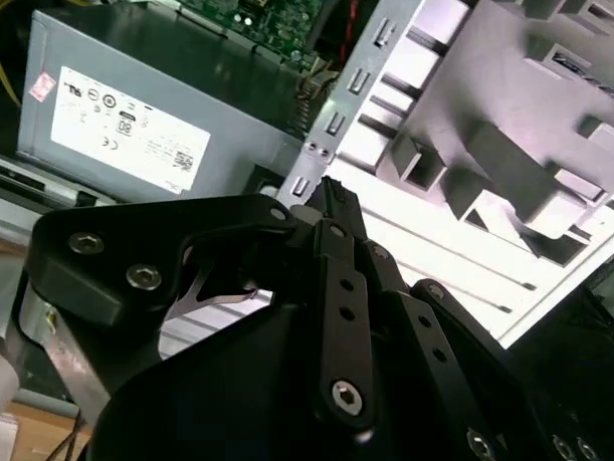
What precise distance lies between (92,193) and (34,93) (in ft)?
0.187

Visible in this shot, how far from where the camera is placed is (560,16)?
30.4 centimetres

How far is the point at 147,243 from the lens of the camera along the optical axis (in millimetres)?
84

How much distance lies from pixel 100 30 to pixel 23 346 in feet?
0.579

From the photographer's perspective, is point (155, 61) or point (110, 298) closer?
point (110, 298)

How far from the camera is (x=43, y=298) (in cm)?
7.4

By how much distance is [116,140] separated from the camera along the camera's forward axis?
0.694 ft

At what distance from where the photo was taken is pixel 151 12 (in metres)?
0.274

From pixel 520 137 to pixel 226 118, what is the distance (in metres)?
0.278

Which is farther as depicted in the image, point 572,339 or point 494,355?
point 572,339

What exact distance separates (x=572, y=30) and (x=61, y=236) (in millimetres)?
380

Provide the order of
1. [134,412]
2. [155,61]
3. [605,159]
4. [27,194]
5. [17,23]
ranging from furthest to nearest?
[605,159] > [17,23] > [27,194] > [155,61] > [134,412]

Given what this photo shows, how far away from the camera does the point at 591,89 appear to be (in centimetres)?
33.2

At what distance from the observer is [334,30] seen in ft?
0.586

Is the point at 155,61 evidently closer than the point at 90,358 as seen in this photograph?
No

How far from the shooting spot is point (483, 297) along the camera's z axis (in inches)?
18.32

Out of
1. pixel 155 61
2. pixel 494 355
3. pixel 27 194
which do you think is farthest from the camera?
pixel 27 194

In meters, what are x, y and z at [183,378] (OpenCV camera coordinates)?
(-0.020, 0.024, 0.063)

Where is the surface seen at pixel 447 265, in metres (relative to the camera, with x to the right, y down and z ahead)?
(0.156, 0.039, 0.441)

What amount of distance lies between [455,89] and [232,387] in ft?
1.106

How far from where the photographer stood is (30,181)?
8.49 inches

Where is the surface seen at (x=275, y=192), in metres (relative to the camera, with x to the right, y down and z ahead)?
(-0.017, -0.020, 0.212)

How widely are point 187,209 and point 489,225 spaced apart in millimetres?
377
